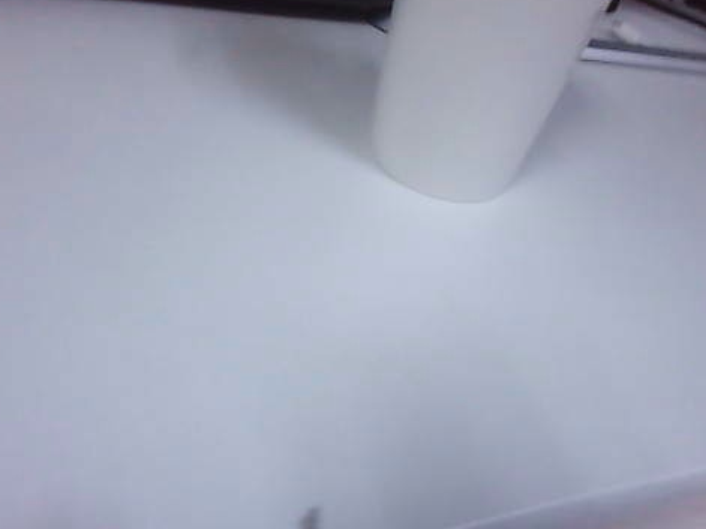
Estimate how far from the lens pixel column 258, row 477 is.
17.4 centimetres.
How far apart, point to point, are the cup at pixel column 480, row 65 and pixel column 585, row 113?
16.7 centimetres.
How far away from the viewer does pixel column 676, row 141 sit?
39.1 centimetres.
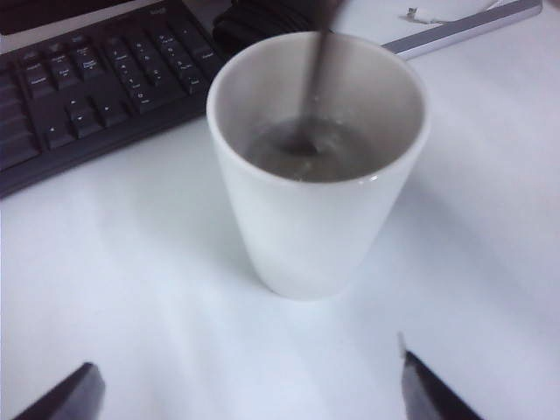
Estimate how far from the lens the spoon at pixel column 317, row 83 is.
17.4 centimetres.
How far apart, point to point, are the spoon at pixel column 317, row 83 and pixel column 379, row 374?
15.0 centimetres.
How far away from the viewer does pixel column 200, row 263 sit?
24.4 centimetres.
